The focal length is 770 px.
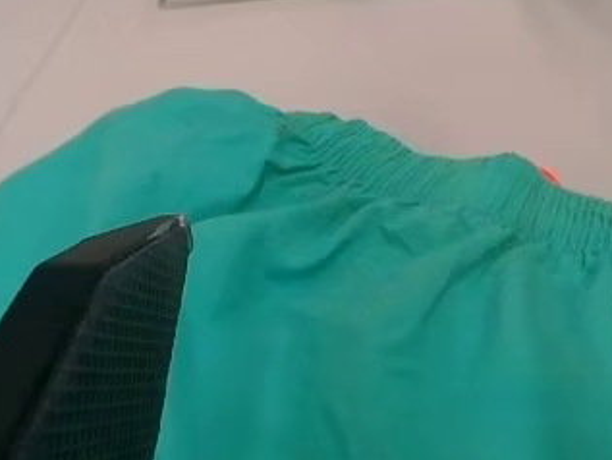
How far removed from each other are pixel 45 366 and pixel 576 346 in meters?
0.176

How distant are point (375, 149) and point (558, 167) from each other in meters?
0.072

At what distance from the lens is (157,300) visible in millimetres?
97

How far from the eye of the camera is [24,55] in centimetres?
41.3

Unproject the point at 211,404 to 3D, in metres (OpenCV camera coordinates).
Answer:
(-0.026, 0.049, 0.224)

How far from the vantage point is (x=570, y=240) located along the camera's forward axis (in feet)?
0.781

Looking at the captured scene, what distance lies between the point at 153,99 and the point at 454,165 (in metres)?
0.117

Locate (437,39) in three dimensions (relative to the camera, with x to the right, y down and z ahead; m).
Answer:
(0.061, -0.089, 0.348)

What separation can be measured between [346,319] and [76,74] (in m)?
0.231

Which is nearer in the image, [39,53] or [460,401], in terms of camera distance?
[460,401]

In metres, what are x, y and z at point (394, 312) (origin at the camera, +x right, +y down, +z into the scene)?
(0.027, 0.024, 0.229)

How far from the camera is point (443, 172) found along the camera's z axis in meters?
0.262

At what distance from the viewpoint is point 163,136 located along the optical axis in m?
0.284

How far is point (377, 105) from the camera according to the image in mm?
327

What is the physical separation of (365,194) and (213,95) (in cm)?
7.4

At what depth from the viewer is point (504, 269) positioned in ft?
0.771

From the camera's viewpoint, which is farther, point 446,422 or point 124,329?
point 446,422

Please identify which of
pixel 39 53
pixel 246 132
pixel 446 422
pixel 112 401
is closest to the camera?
pixel 112 401

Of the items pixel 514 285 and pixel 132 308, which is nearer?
pixel 132 308

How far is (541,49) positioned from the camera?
0.327 m

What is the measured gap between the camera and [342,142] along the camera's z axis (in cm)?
27.5

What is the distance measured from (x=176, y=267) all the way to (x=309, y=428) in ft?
0.389

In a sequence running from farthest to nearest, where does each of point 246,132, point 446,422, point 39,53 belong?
1. point 39,53
2. point 246,132
3. point 446,422
